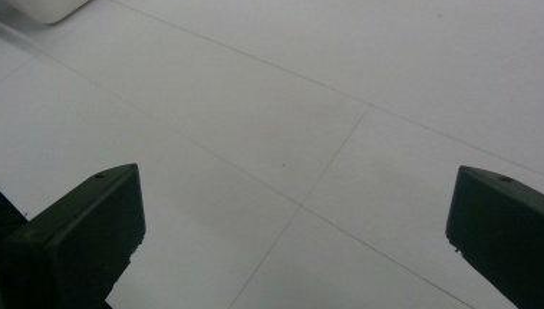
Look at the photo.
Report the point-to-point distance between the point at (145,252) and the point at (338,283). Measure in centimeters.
11.5
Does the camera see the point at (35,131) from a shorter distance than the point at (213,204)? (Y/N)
N
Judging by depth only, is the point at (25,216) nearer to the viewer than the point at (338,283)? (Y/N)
N
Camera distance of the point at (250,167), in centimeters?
21.1
